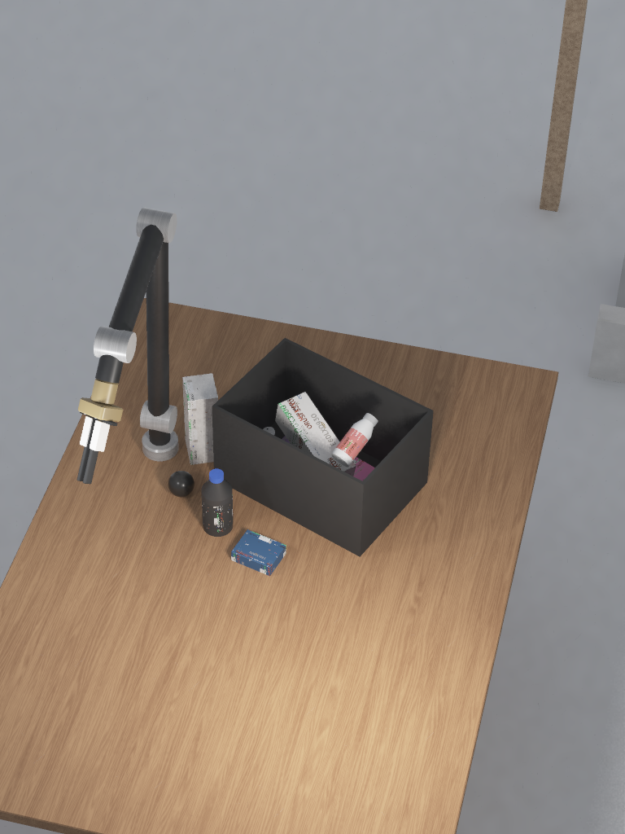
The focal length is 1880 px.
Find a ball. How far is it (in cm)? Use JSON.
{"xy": [181, 484], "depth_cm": 397.8}
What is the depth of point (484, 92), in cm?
623.8
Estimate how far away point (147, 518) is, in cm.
397.3
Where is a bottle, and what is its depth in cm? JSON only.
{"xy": [217, 505], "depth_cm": 387.0}
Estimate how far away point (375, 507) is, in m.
3.861
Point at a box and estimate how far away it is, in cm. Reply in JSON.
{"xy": [258, 552], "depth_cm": 387.3}
